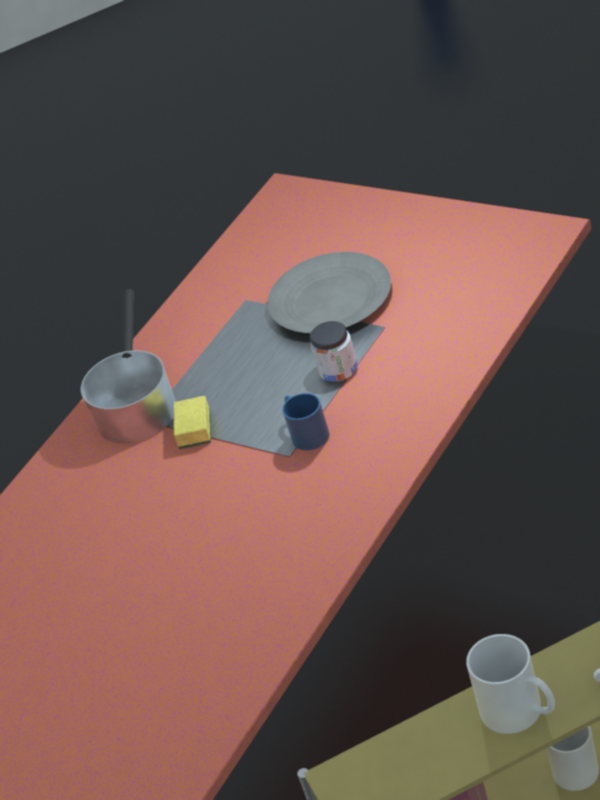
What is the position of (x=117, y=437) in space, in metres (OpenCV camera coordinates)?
(-0.356, 0.072, 3.571)

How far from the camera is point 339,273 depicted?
150.35 inches

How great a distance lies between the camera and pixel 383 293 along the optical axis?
3.712m

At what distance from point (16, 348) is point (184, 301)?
139.8cm

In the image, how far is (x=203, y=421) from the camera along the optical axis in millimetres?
3513

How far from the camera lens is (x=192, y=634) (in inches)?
124.58

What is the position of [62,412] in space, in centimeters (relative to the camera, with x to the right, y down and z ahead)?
(-63.5, 3.2, 490.5)

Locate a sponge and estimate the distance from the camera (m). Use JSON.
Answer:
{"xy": [191, 422], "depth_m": 3.520}

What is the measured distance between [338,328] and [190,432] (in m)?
0.349

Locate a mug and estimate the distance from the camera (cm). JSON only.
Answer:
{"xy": [305, 421], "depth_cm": 339.4}

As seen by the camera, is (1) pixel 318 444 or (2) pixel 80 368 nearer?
(1) pixel 318 444

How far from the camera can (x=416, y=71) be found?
576.7cm

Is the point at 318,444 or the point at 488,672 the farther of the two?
the point at 318,444

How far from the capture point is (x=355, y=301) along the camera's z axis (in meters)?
3.739

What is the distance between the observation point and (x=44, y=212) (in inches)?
222.60

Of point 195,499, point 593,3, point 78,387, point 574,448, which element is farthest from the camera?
point 593,3

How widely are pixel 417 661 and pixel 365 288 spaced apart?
2.742ft

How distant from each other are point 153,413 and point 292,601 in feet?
1.861

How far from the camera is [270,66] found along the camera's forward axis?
5.997 metres
